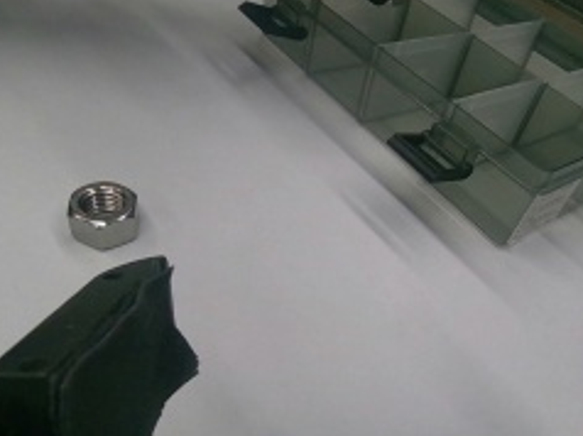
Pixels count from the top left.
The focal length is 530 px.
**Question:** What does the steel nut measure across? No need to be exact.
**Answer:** 21 mm

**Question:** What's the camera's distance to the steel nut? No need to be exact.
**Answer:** 182 mm

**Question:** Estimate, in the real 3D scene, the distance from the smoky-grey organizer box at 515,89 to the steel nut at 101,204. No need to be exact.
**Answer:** 177 mm

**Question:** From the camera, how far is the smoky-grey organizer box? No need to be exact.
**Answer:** 235 mm

